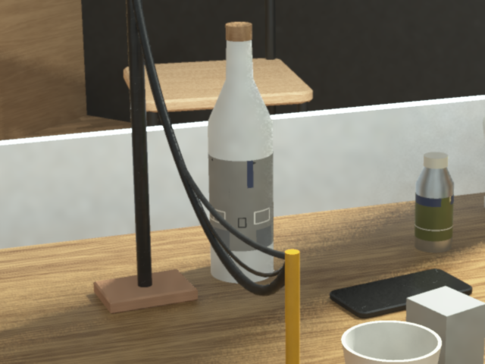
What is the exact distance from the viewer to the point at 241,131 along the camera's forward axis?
151.5 centimetres

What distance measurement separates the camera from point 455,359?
1.313 meters

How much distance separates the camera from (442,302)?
1.322 m

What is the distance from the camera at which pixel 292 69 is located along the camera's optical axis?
14.386ft

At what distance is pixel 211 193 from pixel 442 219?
0.299 metres

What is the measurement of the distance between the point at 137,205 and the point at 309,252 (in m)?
0.272

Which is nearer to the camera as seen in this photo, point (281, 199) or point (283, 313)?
point (283, 313)

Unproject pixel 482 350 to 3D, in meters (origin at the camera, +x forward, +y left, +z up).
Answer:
(1.332, -0.240, -0.169)

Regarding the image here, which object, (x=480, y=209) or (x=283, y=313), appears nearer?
(x=283, y=313)

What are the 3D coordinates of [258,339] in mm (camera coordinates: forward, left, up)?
(1417, -17, -167)

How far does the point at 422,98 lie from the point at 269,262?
2638 mm

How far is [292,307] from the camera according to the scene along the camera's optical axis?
1.108 m

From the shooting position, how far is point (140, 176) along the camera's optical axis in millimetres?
1482

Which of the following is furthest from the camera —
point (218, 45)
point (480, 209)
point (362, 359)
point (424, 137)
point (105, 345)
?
point (218, 45)

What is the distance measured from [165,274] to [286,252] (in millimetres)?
480

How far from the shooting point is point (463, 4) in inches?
156.80

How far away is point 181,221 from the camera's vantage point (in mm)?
1861
